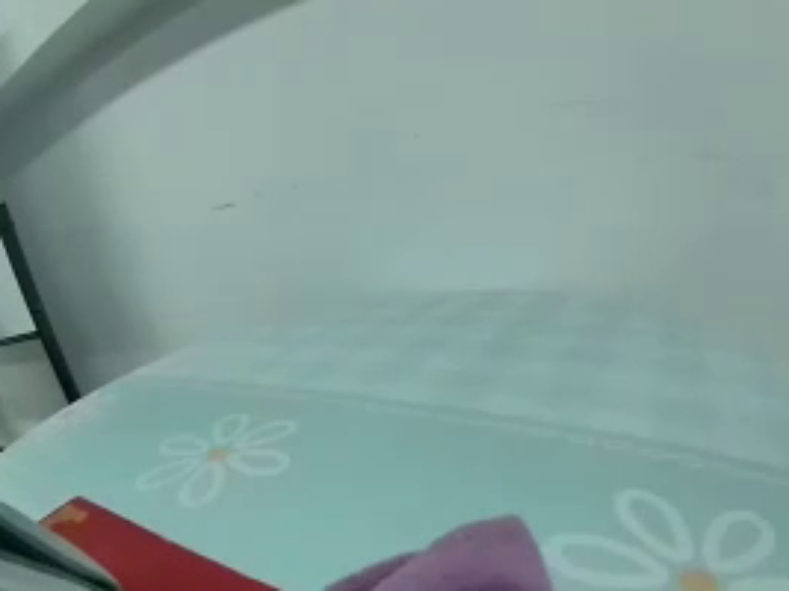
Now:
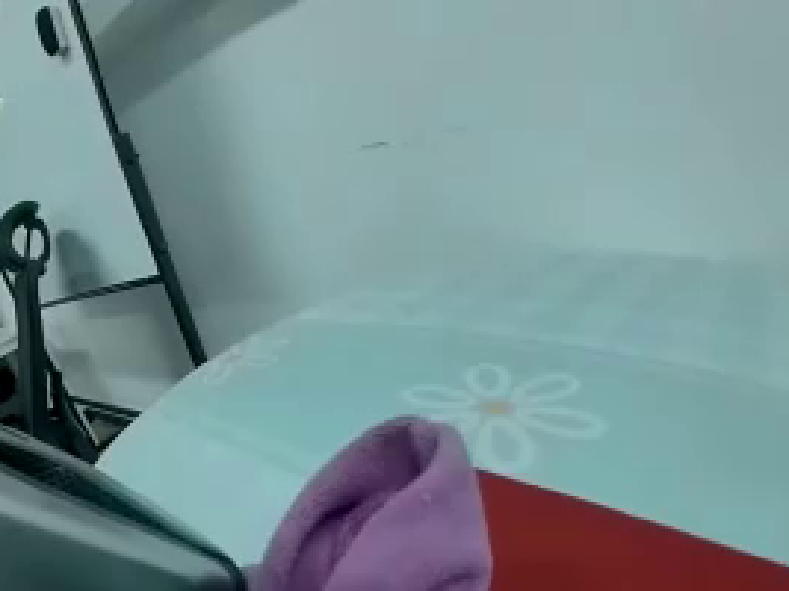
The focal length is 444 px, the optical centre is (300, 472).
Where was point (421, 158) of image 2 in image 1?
[259, 216]
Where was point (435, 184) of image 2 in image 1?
[273, 240]
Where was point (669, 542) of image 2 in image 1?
[178, 557]
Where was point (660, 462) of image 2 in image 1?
[315, 491]
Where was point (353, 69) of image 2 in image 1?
[199, 138]
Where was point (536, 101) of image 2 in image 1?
[351, 159]
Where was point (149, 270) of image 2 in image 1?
[29, 327]
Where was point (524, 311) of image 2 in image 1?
[306, 358]
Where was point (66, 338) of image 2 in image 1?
out of view
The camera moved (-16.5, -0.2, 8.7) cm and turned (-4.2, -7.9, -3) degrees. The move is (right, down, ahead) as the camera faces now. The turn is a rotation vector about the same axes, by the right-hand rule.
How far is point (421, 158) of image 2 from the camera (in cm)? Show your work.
Match in image 1: (259, 216)
Lens distortion: too large to triangulate
Depth ≈ 71.1 cm
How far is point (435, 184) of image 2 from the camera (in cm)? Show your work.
Match in image 1: (273, 240)
Lens distortion: too large to triangulate
Depth ≈ 72.8 cm
